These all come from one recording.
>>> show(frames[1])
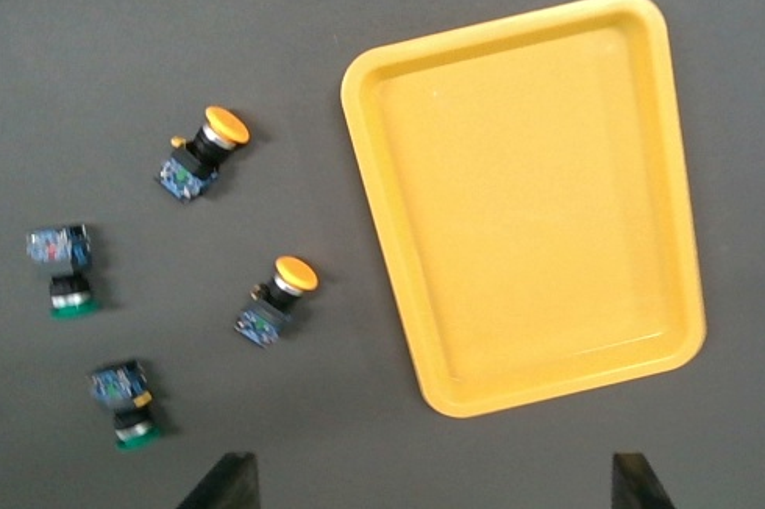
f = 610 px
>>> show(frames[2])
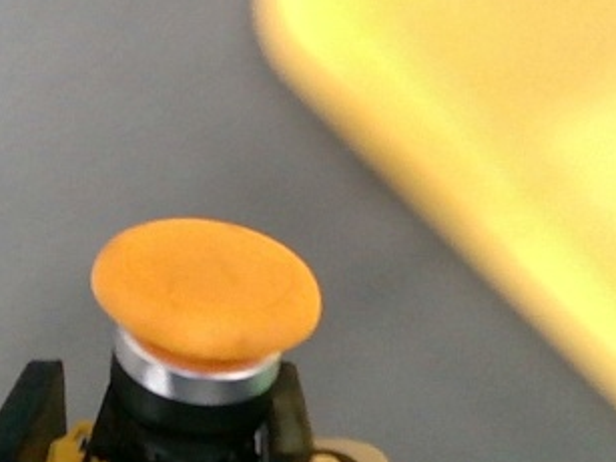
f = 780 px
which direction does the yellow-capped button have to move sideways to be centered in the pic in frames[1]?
Right.
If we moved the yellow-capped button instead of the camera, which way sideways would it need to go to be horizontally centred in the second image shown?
Right.
